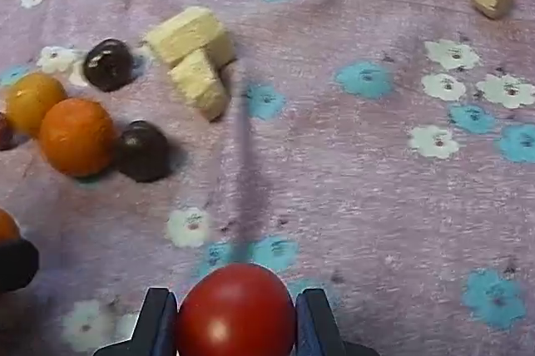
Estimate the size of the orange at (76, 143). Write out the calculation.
True span ≈ 3.4 cm
Opposite edges: (76, 98), (76, 176)
Span in the image = 176 − 98 = 78 px
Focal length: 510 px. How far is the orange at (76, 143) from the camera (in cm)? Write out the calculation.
Depth = focal length × true span ÷ span in the image = 510 × 3.4 ÷ 78 = 22.2 cm
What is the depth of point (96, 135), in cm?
20.7
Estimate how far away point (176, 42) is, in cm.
22.7
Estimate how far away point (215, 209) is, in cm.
19.8
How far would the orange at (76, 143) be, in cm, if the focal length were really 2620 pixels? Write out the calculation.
Depth = focal length × true span ÷ span in the image = 2620 × 3.4 ÷ 78 = 114.2 cm
